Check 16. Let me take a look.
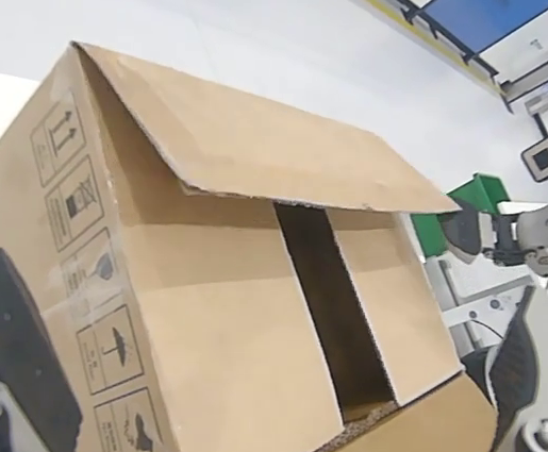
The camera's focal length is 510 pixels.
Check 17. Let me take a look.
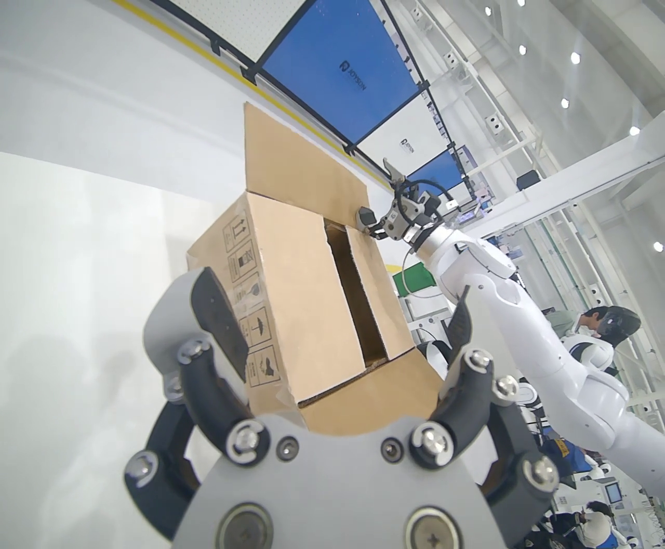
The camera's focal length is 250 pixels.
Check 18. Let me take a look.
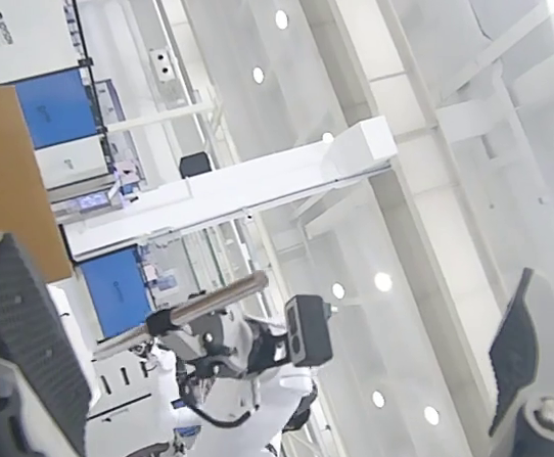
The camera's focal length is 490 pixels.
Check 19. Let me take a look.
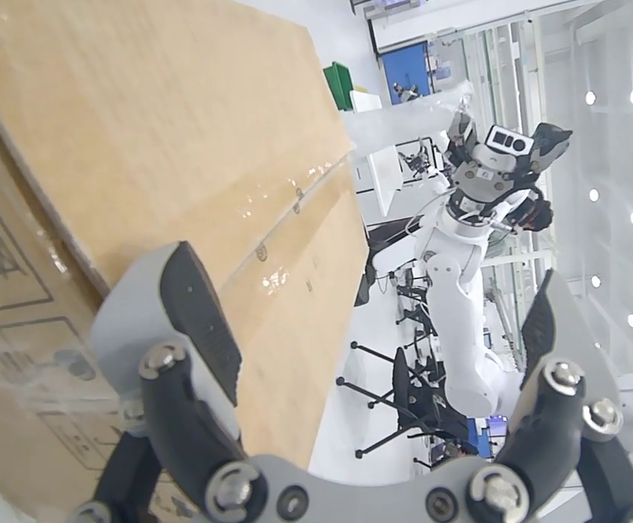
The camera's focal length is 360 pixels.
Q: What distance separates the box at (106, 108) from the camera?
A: Approx. 0.12 m
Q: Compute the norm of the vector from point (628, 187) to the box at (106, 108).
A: Approx. 6.43 m
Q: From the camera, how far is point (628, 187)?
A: Approx. 4.49 m
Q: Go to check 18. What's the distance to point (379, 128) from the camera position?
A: Approx. 5.28 m
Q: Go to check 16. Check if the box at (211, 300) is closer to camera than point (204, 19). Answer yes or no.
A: Yes
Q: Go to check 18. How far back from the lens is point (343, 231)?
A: Approx. 6.59 m
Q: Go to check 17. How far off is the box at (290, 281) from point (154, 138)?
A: Approx. 1.35 m
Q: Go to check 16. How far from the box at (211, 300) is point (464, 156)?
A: Approx. 3.71 m
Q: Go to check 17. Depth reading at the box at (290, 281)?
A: Approx. 0.27 m
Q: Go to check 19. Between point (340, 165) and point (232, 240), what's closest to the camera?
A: Point (232, 240)
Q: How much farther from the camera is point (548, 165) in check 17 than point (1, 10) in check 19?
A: 4.63 m
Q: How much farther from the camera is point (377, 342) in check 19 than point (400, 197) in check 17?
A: 3.09 m
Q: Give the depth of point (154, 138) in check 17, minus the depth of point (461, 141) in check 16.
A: -2.60 m
